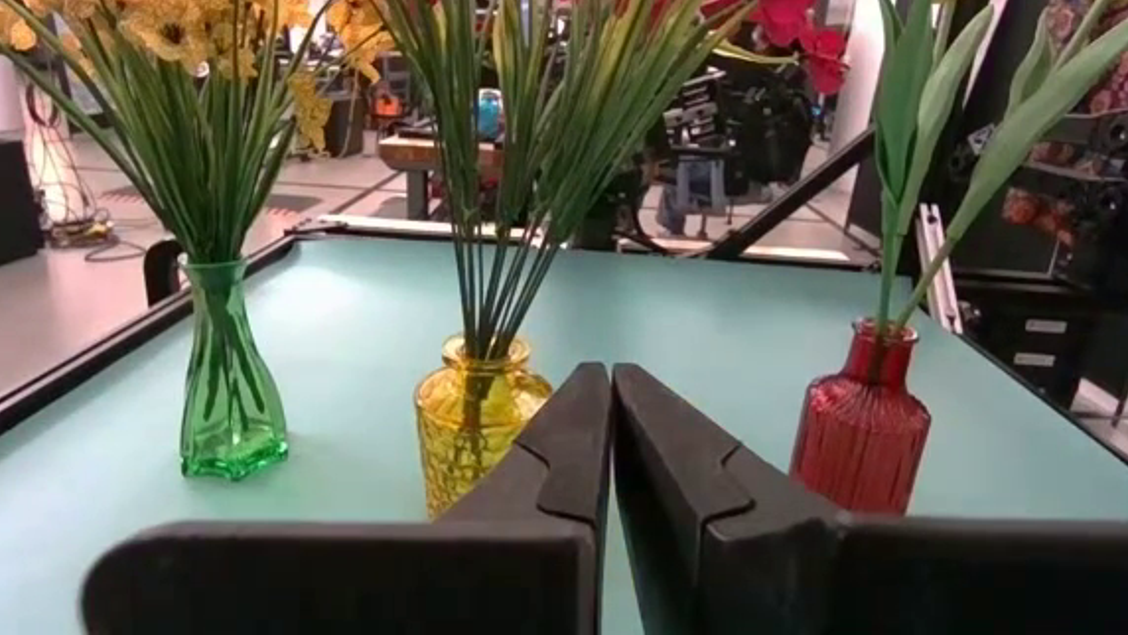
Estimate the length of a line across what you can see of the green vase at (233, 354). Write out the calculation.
Real size ≈ 12.7 cm
Opposite edges: (233, 263), (233, 480)
Apparent size = 480 - 263 = 217 px
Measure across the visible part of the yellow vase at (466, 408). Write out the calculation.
Real size ≈ 8.3 cm
Opposite edges: (422, 465), (519, 341)
Apparent size = √((519 - 422)² + (465 - 341)²) = 157 px
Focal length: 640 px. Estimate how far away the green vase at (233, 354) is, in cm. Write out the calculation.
Depth = focal length × real size / apparent size = 640 × 12.7 / 217 = 37.5 cm
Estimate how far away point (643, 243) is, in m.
0.793
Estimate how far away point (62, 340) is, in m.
2.383
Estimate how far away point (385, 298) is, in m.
0.636
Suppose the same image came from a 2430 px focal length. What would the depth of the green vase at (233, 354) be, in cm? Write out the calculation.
Depth = focal length × real size / apparent size = 2430 × 12.7 / 217 = 142.2 cm
